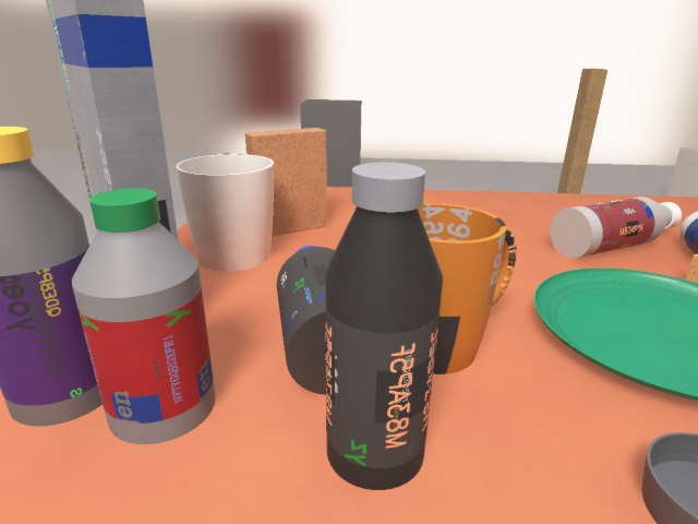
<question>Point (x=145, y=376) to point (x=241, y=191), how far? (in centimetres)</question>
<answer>Around 22 cm</answer>
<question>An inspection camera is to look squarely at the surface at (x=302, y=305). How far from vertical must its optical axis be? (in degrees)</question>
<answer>Around 37 deg</answer>
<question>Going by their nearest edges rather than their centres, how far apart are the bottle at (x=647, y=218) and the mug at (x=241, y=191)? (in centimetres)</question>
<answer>Around 30 cm</answer>
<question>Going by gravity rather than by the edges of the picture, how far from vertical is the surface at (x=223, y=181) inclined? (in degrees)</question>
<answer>Around 1 deg</answer>
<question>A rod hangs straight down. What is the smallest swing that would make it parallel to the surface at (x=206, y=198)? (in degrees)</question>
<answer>Around 3 deg</answer>
